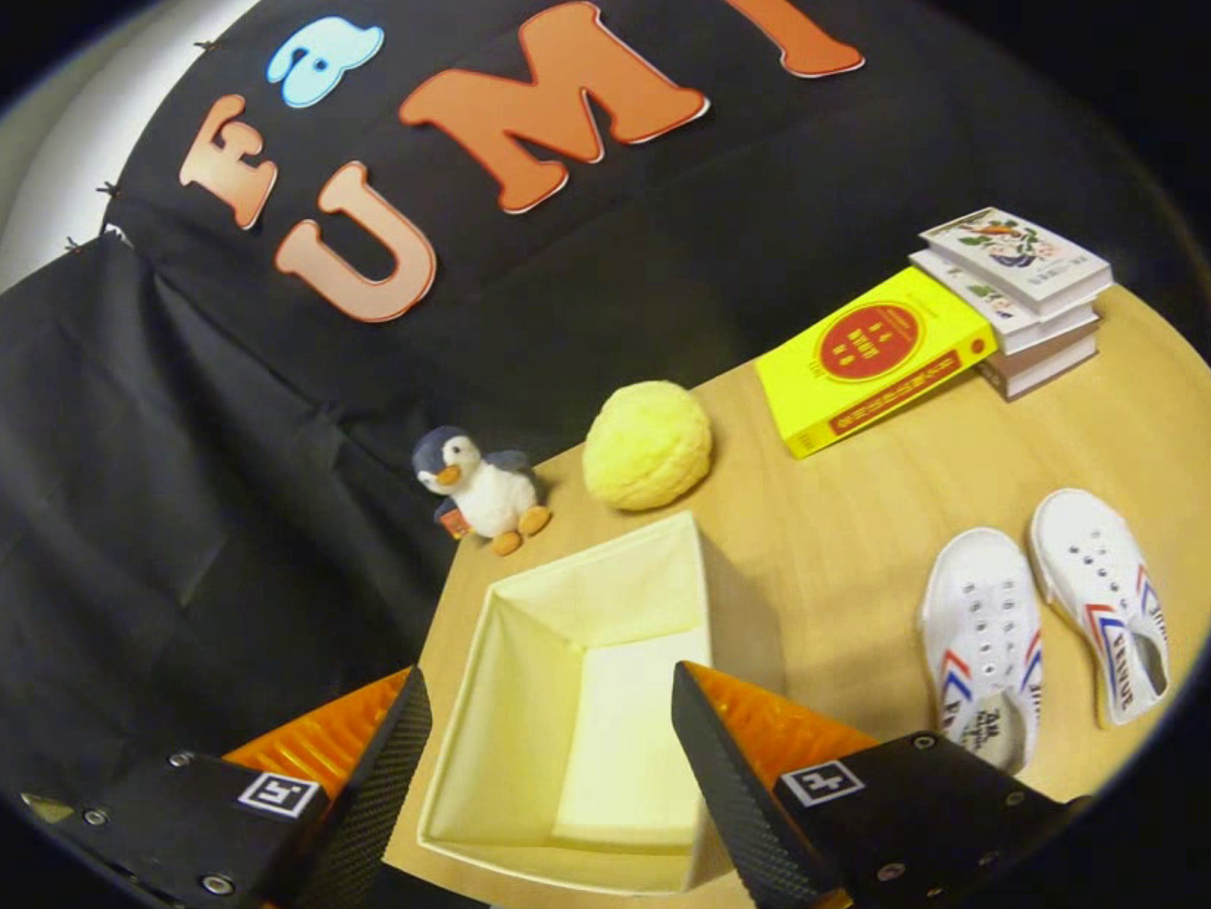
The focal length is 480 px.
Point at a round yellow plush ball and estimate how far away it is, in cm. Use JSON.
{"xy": [648, 439], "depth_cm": 51.8}
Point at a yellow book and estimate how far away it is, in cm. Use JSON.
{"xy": [910, 336], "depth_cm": 37.7}
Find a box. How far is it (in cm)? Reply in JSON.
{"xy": [563, 802], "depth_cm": 34.1}
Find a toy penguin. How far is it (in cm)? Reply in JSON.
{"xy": [485, 486], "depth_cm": 70.9}
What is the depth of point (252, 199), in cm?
67.1
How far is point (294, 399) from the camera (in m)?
1.045
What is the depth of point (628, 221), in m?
0.612
